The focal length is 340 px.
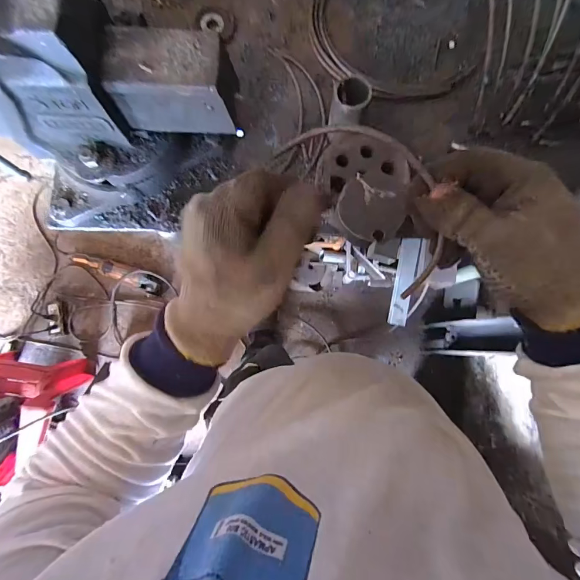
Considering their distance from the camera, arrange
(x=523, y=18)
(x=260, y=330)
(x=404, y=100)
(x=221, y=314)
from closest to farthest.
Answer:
(x=221, y=314) < (x=523, y=18) < (x=404, y=100) < (x=260, y=330)

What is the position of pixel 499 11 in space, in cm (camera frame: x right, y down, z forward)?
(21.9, -29.1, 35.8)

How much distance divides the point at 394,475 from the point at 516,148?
43.2 centimetres

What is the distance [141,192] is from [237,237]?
0.898ft

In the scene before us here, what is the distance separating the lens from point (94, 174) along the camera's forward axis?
1.251 ft

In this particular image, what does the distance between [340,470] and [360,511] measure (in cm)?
2.9

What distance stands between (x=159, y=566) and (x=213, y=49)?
39.5cm

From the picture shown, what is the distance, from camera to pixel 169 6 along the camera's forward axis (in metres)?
0.48

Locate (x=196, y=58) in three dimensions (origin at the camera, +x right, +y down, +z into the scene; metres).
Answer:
(-0.088, -0.216, 0.321)

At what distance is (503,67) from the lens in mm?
375

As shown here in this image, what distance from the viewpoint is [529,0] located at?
1.141 feet

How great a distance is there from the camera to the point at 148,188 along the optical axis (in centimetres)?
42.3

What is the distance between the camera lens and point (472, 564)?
188mm

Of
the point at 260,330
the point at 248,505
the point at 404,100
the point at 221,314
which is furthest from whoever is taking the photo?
the point at 260,330

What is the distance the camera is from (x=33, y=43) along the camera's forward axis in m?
0.27

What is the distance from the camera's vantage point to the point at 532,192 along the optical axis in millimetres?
207

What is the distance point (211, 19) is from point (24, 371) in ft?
4.09

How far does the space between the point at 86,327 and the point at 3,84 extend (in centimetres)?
128.1

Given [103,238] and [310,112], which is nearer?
[310,112]

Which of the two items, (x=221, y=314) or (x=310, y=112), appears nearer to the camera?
(x=221, y=314)

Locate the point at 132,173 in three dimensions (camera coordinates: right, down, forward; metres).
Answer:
(-0.185, -0.138, 0.405)

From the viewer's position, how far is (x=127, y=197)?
416 millimetres

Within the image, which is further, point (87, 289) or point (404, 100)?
point (87, 289)
